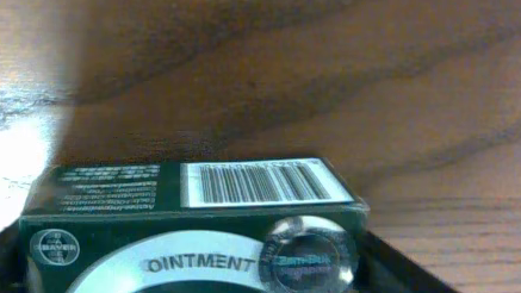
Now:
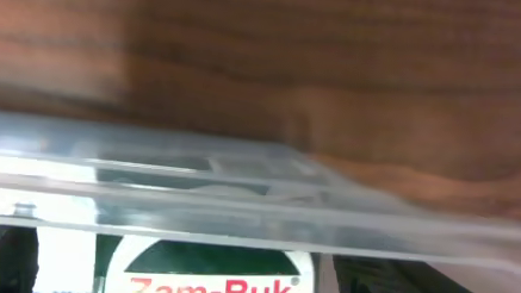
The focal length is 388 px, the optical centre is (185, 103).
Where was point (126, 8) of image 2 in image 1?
out of view
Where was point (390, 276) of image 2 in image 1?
on the gripper
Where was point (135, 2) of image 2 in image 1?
out of view
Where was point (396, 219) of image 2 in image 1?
out of view
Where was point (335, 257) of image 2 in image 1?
on the gripper
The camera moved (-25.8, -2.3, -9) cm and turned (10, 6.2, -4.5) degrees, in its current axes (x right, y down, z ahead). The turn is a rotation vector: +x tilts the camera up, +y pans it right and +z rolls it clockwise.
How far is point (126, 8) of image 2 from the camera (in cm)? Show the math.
Same point in image 1: out of view, so can't triangulate
Estimated depth ≈ 14.5 cm
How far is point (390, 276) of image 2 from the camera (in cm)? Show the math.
Same point in image 1: it moves with the camera, so can't triangulate
Estimated depth ≈ 7.1 cm
